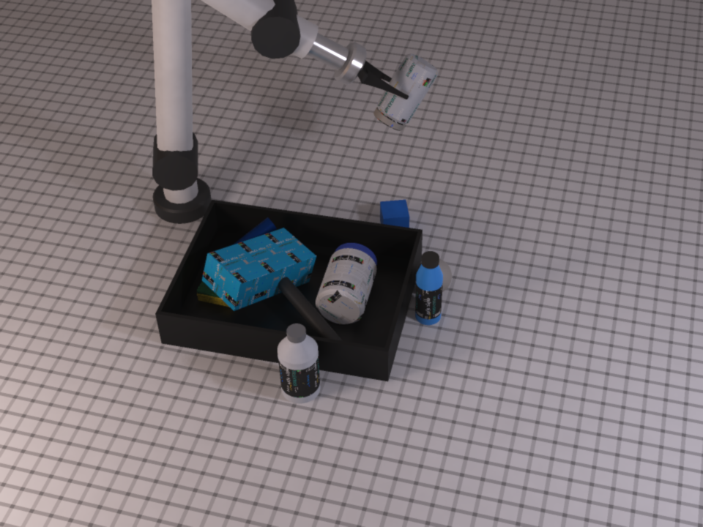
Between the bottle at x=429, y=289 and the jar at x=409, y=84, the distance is 0.39 meters.
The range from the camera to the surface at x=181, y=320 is 1.85 meters.
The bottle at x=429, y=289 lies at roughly 1.87 meters from the camera.
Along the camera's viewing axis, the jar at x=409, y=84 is 2.00 meters out.
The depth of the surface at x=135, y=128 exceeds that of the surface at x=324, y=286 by 0.46 meters.
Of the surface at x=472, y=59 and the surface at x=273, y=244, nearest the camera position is the surface at x=273, y=244.
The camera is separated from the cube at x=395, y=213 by 2.07 meters.
